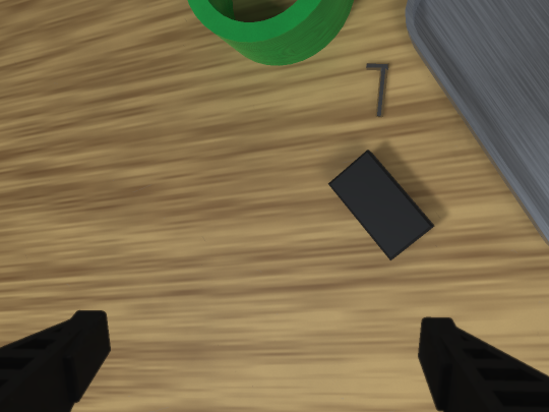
Query: dist the spot at (281,236) to the tray at (534,81)? Use centimeters. Round it. Just the number.
Result: 18
Query: depth of the tray at (534,81)
Use centimeters. Round it. Just the number.
Result: 28
Query: How far is the spot at (193,47) located from the spot at (349,27)? Use centimeters. Round it. Just the number.
Result: 11
Query: Give me the direct distance from the hex key at (381,85) to the block at (380,204). Use centimeters. Round it. Just the number.
Result: 8
